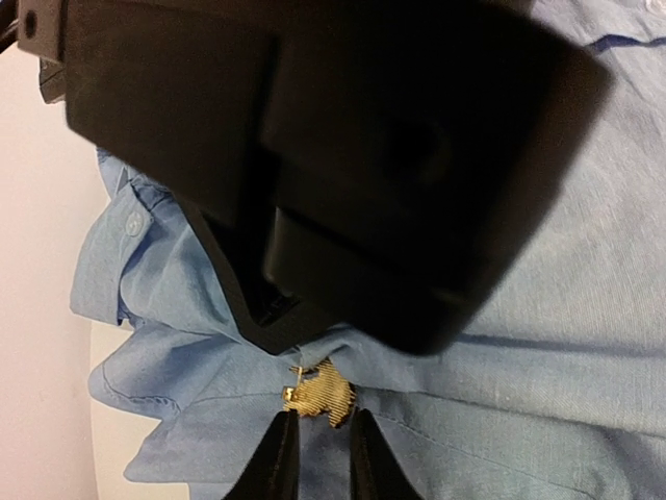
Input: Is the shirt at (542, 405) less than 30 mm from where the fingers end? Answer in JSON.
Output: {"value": false}
